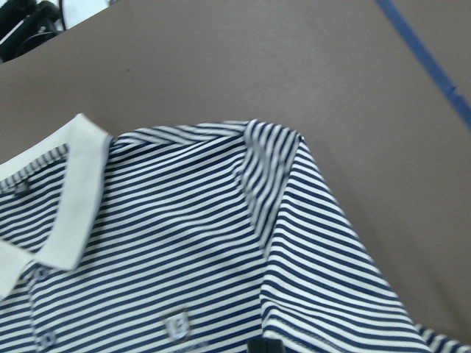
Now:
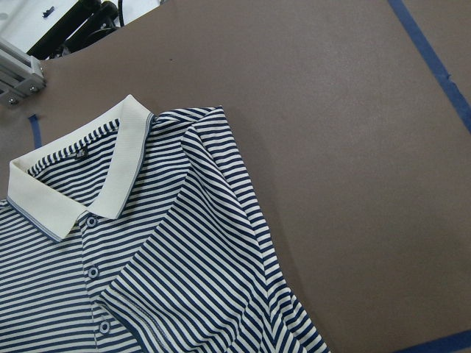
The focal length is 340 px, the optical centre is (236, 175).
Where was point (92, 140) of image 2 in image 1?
[34, 171]
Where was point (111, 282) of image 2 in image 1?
[73, 350]
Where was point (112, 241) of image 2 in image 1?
[71, 297]
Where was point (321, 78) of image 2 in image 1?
[310, 91]
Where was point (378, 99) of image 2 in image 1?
[377, 115]
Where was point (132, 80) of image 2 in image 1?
[82, 95]
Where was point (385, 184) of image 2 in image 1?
[394, 212]
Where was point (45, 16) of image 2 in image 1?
out of view
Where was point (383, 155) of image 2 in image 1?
[389, 179]
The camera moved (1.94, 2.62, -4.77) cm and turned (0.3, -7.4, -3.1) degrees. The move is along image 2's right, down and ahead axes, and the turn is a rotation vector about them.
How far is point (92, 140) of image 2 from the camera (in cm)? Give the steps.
In image 1: (34, 171)
Lens distortion: small
Corrected for the turn = (34, 171) rotated by (-0.3, 7.4, 3.1) degrees = (90, 164)
Disparity in y = 164 − 140 = 24 px
Pixels from centre = 164 − 175 = -11 px
Depth = (focal length × move down − pixels from centre × move ahead) / disparity = (340 × 2.62 − (-11) × (-4.77)) / 24 = (890.8 − 52.47) / 24 = 838.33 / 24 = 34.9 cm
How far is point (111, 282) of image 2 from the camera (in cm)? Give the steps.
In image 1: (73, 350)
Lens distortion: small
Corrected for the turn = (73, 350) rotated by (-0.3, 7.4, 3.1) degrees = (115, 336)
Disparity in y = 336 − 282 = 54 px
Pixels from centre = 336 − 175 = 161 px
Depth = (focal length × move down − pixels from centre × move ahead) / disparity = (340 × 2.62 − 161 × (-4.77)) / 54 = (890.8 − (-767.97)) / 54 = 1658.77 / 54 = 30.7 cm
